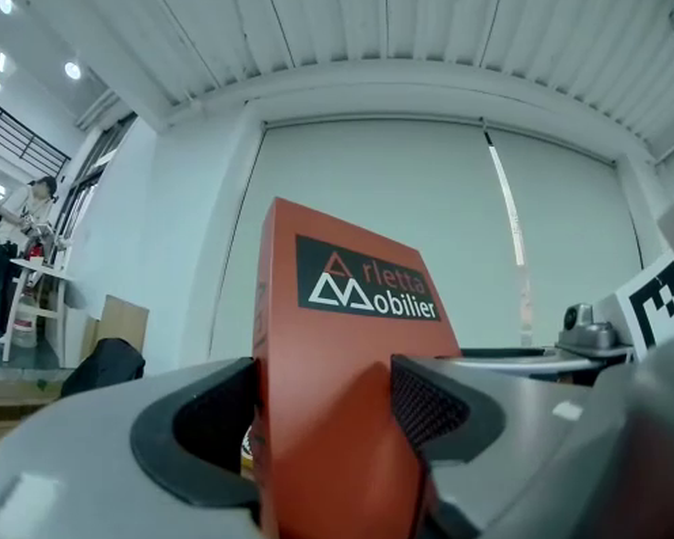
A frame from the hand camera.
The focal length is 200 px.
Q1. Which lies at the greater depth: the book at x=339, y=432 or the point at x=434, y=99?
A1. The point at x=434, y=99 is the more distant one.

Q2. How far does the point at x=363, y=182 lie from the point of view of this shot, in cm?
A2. Roughly 118 cm from the viewpoint.

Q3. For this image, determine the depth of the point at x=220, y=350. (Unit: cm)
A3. 104 cm from the camera.

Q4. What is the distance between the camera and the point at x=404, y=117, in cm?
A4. Maybe 126 cm.

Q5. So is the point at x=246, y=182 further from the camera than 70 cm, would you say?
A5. Yes

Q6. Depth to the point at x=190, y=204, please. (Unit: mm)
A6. It's 1078 mm away.

